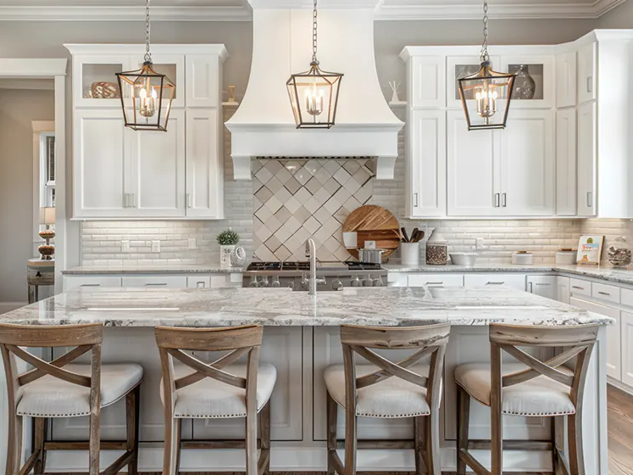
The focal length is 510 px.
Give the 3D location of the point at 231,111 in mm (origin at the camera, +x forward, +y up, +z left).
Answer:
(5029, 1244, 838)

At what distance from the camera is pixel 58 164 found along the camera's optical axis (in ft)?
16.3

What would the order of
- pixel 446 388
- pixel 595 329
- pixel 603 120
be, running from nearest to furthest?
pixel 595 329, pixel 446 388, pixel 603 120

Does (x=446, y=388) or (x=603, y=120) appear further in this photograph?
(x=603, y=120)

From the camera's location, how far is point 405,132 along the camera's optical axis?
495cm

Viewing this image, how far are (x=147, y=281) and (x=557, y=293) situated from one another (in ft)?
11.9

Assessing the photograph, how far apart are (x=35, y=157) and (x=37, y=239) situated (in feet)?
3.55

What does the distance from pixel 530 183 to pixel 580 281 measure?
3.45 ft

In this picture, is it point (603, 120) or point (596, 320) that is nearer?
point (596, 320)

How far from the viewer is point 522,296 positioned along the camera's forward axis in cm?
283

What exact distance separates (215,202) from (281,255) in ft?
2.88

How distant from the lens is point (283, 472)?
2.56 m

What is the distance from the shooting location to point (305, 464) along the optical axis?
2546 mm

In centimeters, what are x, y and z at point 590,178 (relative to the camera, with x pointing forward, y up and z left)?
(454, 52, -242)

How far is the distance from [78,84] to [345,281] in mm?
3037

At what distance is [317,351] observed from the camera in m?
2.52

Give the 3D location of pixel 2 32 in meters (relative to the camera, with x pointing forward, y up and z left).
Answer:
(5.02, 2.03, 3.11)

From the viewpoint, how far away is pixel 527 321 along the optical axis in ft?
7.21

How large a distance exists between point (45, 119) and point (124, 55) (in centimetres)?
271

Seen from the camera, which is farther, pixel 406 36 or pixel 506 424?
pixel 406 36

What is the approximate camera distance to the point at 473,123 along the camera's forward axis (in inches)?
186

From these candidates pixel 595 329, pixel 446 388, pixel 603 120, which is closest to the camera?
pixel 595 329

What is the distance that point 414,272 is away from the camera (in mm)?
4562
